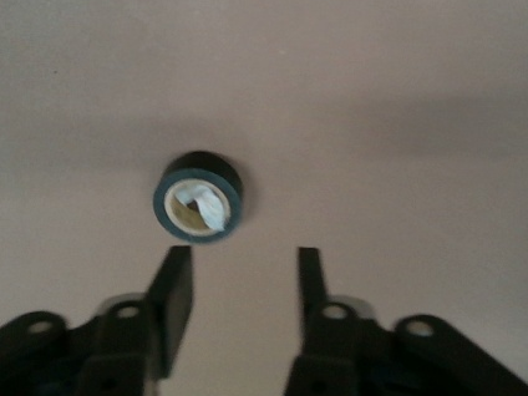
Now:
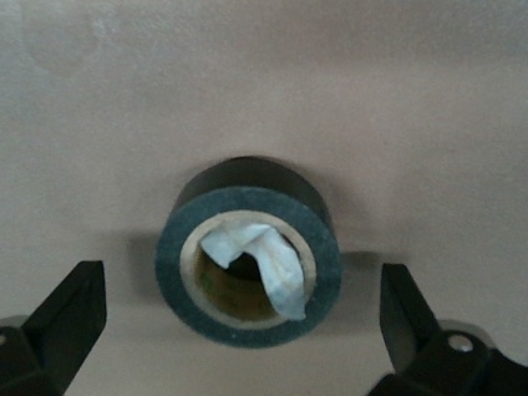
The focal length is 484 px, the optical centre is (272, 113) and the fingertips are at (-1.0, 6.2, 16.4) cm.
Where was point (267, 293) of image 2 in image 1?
[203, 218]
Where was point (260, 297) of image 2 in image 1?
[202, 222]
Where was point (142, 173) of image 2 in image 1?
[146, 157]
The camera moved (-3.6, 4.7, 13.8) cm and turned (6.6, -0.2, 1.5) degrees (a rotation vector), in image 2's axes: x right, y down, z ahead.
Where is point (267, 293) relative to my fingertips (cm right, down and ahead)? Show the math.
In image 1: (203, 218)
Lens distortion: small
Without the rotation = (203, 218) rotated by (-6.6, 0.2, -1.5) degrees = (206, 280)
Parallax in x = 206 - 267 = -61 px
Pixels from centre = 206 - 272 = -66 px
Depth = (focal length * move right - pixels from centre * move ahead) / parallax = (484 * (-3.6) - (-66) * 13.8) / (-61) = (-1742.4 - (-910.8)) / (-61) = -831.6 / (-61) = 13.6 cm
Right of the camera = (x - centre x) * depth / focal length = (267 - 272) * 13.6 / 484 = -0.1 cm
Down from the camera = (y - centre y) * depth / focal length = (293 - 113) * 13.6 / 484 = 5.1 cm
Offset = (right, down, depth) - fingertips = (-0.1, 5.1, 13.6) - (-1.0, 6.2, 16.4) = (0.9, -1.1, -2.8) cm
Is that point where the fingertips would close? maybe
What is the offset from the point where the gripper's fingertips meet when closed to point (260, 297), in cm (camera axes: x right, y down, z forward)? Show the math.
In image 1: (202, 222)
Lens distortion: small
Without the rotation = (202, 222) rotated by (-6.6, 0.2, -1.5) degrees = (205, 284)
Parallax in x = 205 - 260 = -55 px
Pixels from centre = 205 - 272 = -67 px
Depth = (focal length * move right - pixels from centre * move ahead) / parallax = (484 * (-3.6) - (-67) * 13.8) / (-55) = (-1742.4 - (-924.6)) / (-55) = -817.8 / (-55) = 14.9 cm
Right of the camera = (x - centre x) * depth / focal length = (260 - 272) * 14.9 / 484 = -0.4 cm
Down from the camera = (y - centre y) * depth / focal length = (297 - 113) * 14.9 / 484 = 5.7 cm
Offset = (right, down, depth) - fingertips = (-0.4, 5.7, 14.9) - (-1.0, 6.2, 16.4) = (0.6, -0.5, -1.5) cm
Is that point where the fingertips would close? yes
